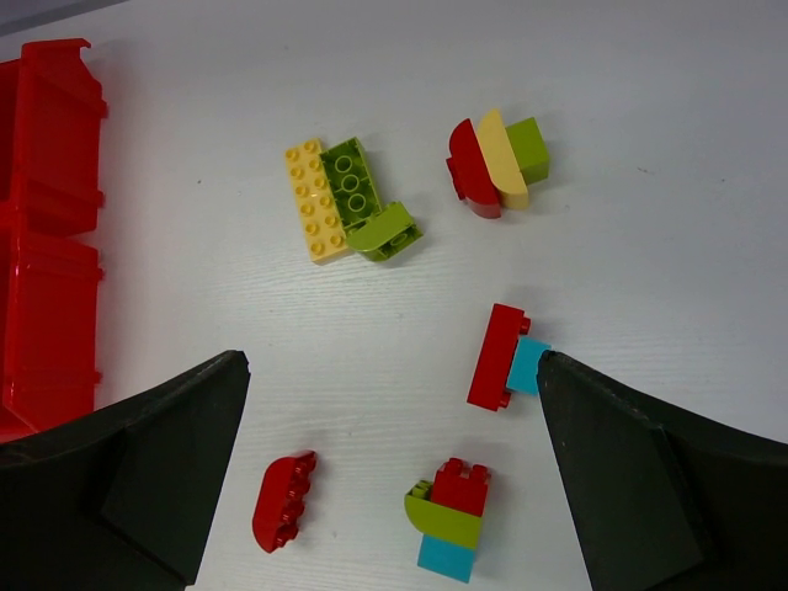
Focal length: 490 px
Left or right of the gripper: the lime-green lego at (x=523, y=134)? Should be right.
Right or left: which way to slide the gripper toward the yellow lego at (x=321, y=222)? Going by the photo, left.
Is the red lego at (x=286, y=480) inside 9 cm of the manipulator's finger tips? No
Along the gripper's forward direction, how far do the fingertips have left to the yellow lego at (x=321, y=222), in cm? About 19.3 cm.
